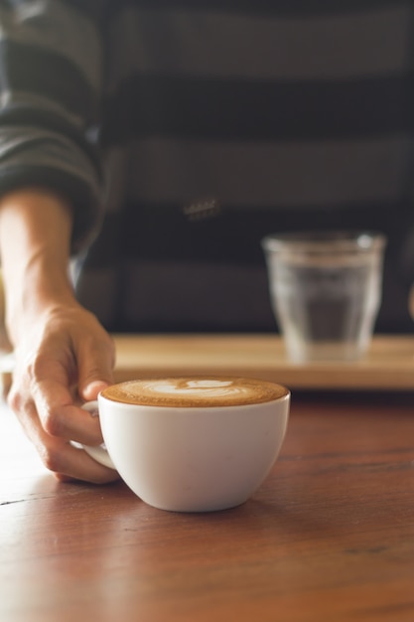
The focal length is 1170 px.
If you measured the white coffee cup with a tape, what would you get along its longest side? Tell me briefly.
Around 109 millimeters long.
what depth is the coffee cup handle at
Tell me briefly.
Estimated at 703 millimeters.
